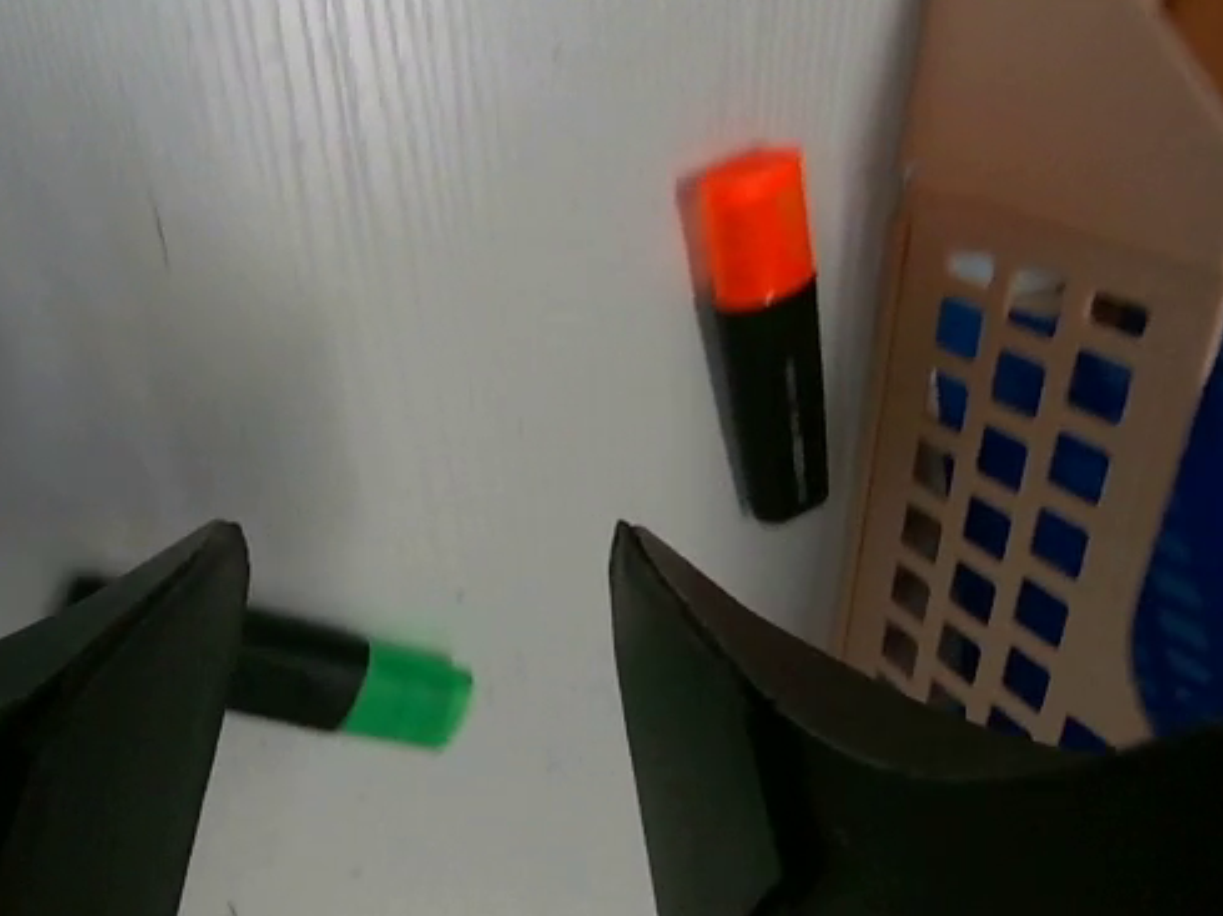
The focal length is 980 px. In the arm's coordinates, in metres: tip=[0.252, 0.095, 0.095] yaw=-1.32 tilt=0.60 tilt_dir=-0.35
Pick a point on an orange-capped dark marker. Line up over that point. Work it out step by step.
Orange-capped dark marker: at (757, 268)
Spot straight below the gripper: (306, 364)
Gap right in the image ≈ 0.108 m
Gap up in the image ≈ 0.017 m
Image right, in the arm's axes = (cos(yaw), sin(yaw)) = (cos(-1.32), sin(-1.32)) = (0.248, -0.969)
Image up, in the arm's axes = (-sin(yaw), cos(yaw)) = (0.969, 0.248)
Move = gap right * image right + gap up * image up = 0.108 * (0.248, -0.969) + 0.017 * (0.969, 0.248) = (0.043, -0.100) m
New position = tip + move = (0.252, 0.095) + (0.043, -0.100) = (0.295, -0.005) m
Distance to move = sqrt(0.043^2 + (-0.100)^2) = 0.109 m
Already lined up (within 0.02 m)? 0.109 >= 0.02, so no
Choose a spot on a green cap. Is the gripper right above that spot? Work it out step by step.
Green cap: at (413, 697)
Spot straight below the gripper: (306, 364)
Gap right in the image ≈ 0.019 m
Gap up in the image ≈ -0.090 m
Image right, in the arm's axes = (cos(yaw), sin(yaw)) = (cos(-1.32), sin(-1.32)) = (0.248, -0.969)
Image up, in the arm's axes = (-sin(yaw), cos(yaw)) = (0.969, 0.248)
Move = gap right * image right + gap up * image up = 0.019 * (0.248, -0.969) + (-0.090) * (0.969, 0.248) = (-0.082, -0.041) m
New position = tip + move = (0.252, 0.095) + (-0.082, -0.041) = (0.170, 0.054) m
Distance to move = sqrt((-0.082)^2 + (-0.041)^2) = 0.092 m
Lined up (within 0.02 m)? 0.092 >= 0.02, so no
